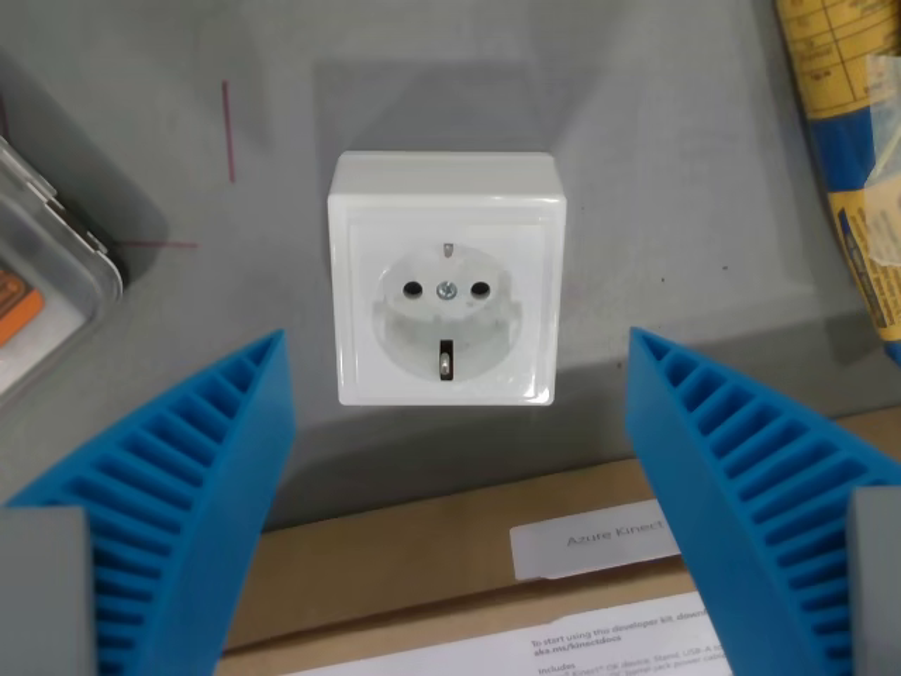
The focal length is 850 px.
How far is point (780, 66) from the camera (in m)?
0.245
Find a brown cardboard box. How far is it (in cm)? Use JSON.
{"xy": [408, 576], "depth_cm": 26.7}
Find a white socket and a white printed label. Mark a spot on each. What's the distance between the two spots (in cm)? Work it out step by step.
White socket: at (445, 240), depth ≈ 21.5 cm
White printed label: at (627, 534), depth ≈ 26.0 cm
Gap across the image ≈ 10.1 cm
Depth gap = 26.0 − 21.5 = 4.5 cm
Straight-line distance = √(gap across the image² + depth gap²) = √(10.1² + 4.5²) = 11.1 cm
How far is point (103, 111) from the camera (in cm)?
24.7
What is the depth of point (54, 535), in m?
0.089
